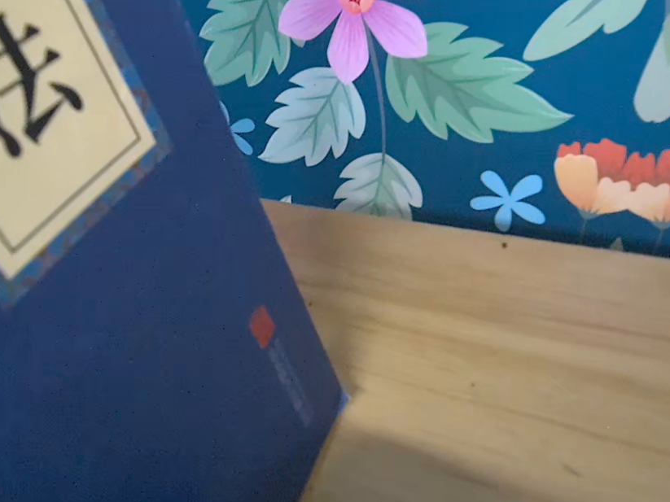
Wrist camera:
[request] Which is farther away in this picture, point 470,296 or point 247,106? Answer in JSON.
[reply] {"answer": "point 247,106"}
[request] which of point 387,65 and point 322,178 does the camera see from farther away
Answer in JSON.
[reply] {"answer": "point 322,178"}
[request] What depth does the camera see point 324,304 at in centimetres? Answer in JSON.
[reply] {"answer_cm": 16.4}
[request] How far away does point 215,51 sit from the point where this was shot in centimetres? Answer in JSON.
[reply] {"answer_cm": 28.0}
[request] What distance separates point 28,80 from point 322,178 in centimetres? Answer in JSON.
[reply] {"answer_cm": 24.7}
[request] Say whether point 28,80 is located less than 10 centimetres from the camera that shot this. Answer in JSON.
[reply] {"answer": true}
[request] How far is it from point 324,304 over to point 247,106 in centimetres? Answer in JSON.
[reply] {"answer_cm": 16.5}
